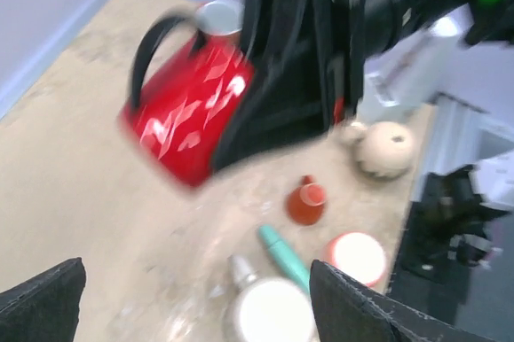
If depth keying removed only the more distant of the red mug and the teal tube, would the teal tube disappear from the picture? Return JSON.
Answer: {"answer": "yes"}
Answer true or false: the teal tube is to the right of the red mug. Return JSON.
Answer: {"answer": "true"}
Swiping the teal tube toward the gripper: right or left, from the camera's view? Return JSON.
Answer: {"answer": "left"}
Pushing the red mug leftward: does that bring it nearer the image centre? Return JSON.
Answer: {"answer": "no"}
